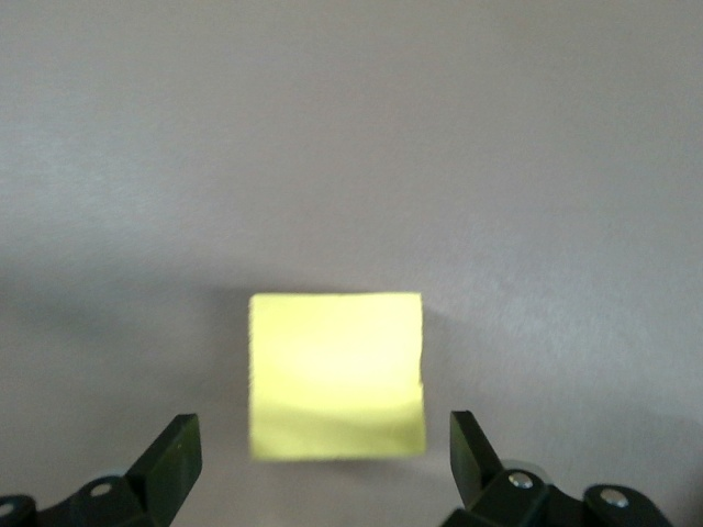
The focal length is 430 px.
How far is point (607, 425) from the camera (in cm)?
21.4
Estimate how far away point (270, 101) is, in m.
0.225
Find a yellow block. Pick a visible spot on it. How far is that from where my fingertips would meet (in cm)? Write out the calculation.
Where the fingertips would meet: at (326, 419), depth: about 16.4 cm
Yellow block: at (335, 389), depth: about 15.4 cm
Ahead = object depth - fingertip depth = 15.4 - 16.4 = -1.0 cm
Right of the fingertips: about 0.4 cm
Down from the fingertips: about -1.5 cm
Straight-line distance = sqrt(ahead^2 + right^2 + down^2) = sqrt((-1.0)^2 + 0.4^2 + (-1.5)^2) = 1.8 cm
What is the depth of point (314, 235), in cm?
21.9
